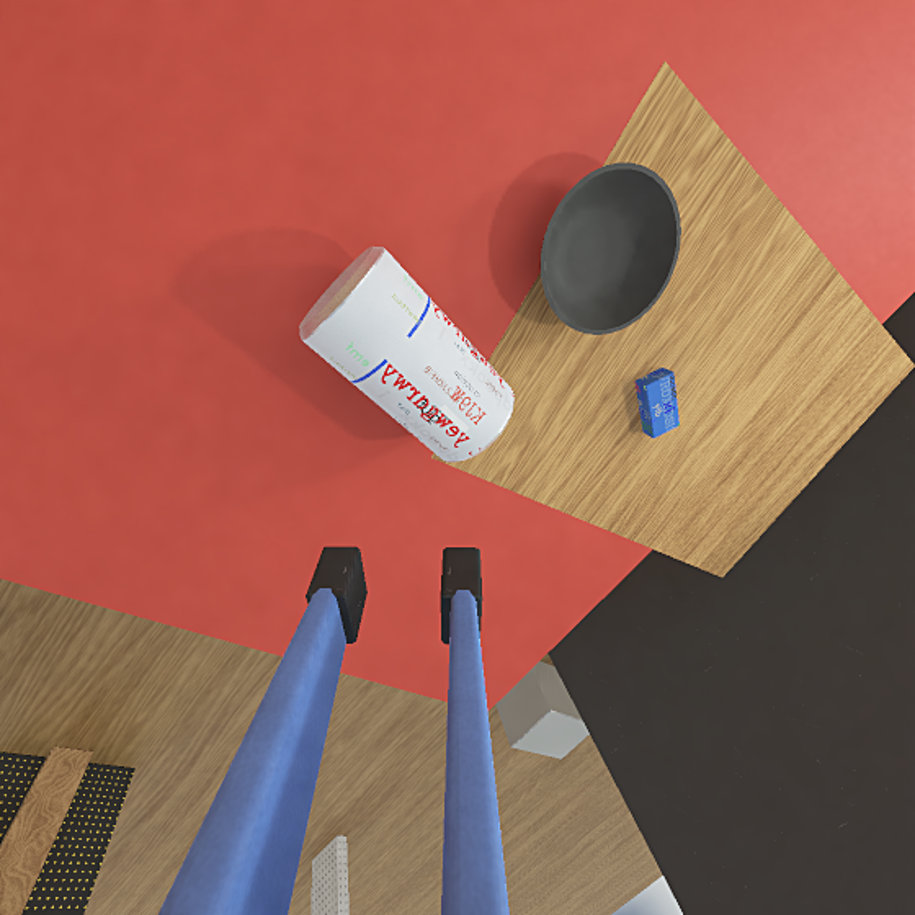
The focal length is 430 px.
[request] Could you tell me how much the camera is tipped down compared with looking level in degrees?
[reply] About 59°
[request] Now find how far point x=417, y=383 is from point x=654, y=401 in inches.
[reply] About 8.3 in
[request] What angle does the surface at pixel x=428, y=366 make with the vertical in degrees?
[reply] About 78°
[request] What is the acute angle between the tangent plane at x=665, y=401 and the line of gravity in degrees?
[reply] About 90°
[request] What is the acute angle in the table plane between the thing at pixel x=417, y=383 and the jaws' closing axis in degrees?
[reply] About 47°
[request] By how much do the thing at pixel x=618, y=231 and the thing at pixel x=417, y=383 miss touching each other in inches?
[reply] About 2.1 in
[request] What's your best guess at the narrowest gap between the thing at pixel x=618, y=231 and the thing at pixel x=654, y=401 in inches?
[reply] About 2.3 in
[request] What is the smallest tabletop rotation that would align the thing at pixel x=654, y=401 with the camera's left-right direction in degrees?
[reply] About 69°
